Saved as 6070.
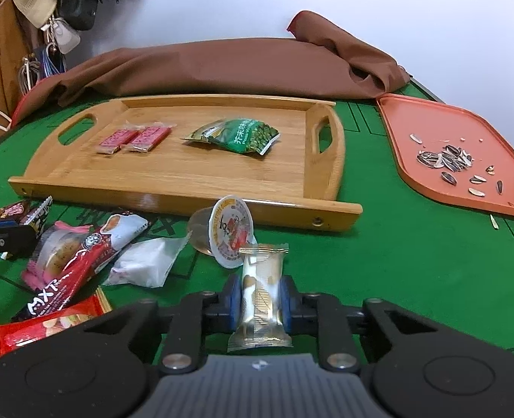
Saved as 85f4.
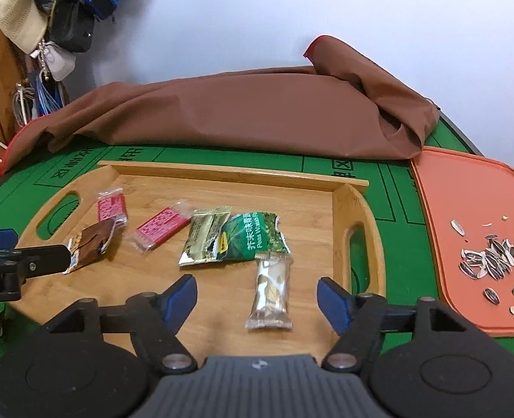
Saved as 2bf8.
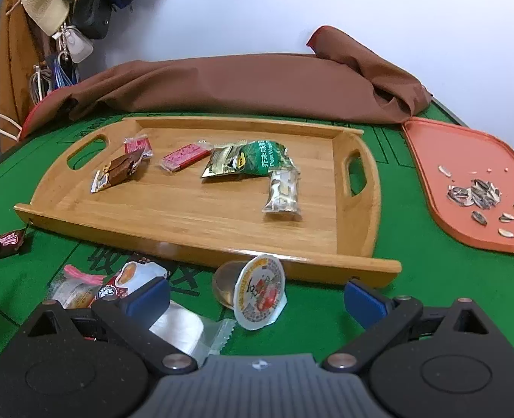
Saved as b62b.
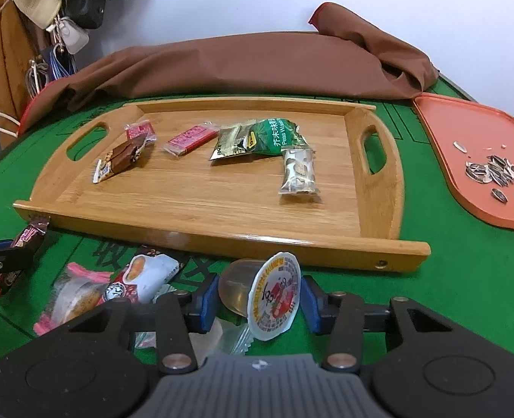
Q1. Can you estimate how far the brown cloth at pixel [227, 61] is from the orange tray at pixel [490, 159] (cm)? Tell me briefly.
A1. Straight line: 45.5 centimeters.

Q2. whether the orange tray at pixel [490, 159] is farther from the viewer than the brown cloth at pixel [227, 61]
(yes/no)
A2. No

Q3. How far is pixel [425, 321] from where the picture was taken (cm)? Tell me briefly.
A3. 7.3 centimeters.

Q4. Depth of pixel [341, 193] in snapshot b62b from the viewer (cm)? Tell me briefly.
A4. Roughly 23.1 centimeters from the viewpoint.

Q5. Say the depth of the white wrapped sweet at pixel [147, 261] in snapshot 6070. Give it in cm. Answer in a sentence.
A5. It's roughly 16.3 centimeters from the lens.

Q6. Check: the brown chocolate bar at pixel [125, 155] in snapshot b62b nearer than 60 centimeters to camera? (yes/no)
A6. Yes

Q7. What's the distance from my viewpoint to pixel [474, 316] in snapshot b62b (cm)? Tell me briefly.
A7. Looks like 14.3 centimeters.

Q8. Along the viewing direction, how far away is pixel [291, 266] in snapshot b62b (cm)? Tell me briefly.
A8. Depth: 12.9 centimeters.

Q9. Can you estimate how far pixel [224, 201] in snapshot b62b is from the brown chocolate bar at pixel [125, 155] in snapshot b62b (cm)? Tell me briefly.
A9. Looks like 12.7 centimeters.

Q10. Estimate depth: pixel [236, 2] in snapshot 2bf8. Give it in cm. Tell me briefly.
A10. Approximately 80.5 centimeters.

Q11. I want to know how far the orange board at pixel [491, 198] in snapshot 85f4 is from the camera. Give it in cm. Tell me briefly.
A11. 32.5 centimeters or so.

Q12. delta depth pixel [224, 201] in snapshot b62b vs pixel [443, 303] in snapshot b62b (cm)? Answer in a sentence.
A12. Depth difference is 7.7 centimeters.

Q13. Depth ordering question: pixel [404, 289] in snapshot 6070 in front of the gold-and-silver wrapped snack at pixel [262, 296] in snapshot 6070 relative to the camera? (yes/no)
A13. No

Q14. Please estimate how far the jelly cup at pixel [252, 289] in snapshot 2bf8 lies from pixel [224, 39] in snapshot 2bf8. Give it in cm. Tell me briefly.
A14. Close to 100.8 centimeters.

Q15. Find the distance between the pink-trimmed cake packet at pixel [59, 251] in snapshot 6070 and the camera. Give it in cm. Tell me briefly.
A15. About 17.2 centimeters.

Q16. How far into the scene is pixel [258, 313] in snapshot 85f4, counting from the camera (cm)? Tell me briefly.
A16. Looks like 19.6 centimeters.

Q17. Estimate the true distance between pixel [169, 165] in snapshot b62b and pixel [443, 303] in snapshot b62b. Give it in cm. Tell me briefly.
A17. About 27.3 centimeters apart.

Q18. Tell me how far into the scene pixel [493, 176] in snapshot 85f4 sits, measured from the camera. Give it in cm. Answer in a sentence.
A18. I'd estimate 36.8 centimeters.

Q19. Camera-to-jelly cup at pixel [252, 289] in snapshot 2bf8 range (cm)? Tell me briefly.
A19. Roughly 15.3 centimeters from the viewpoint.

